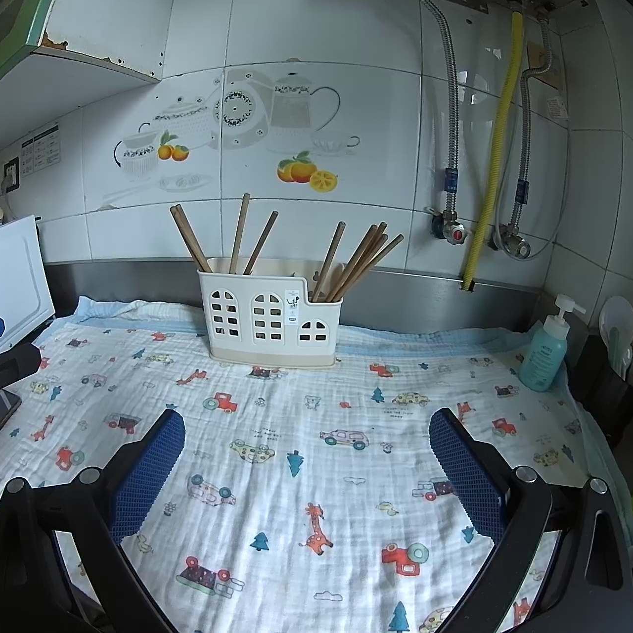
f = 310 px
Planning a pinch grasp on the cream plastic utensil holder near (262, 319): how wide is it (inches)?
approximately 7.4 inches
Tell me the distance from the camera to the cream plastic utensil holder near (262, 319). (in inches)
approximately 16.0 inches
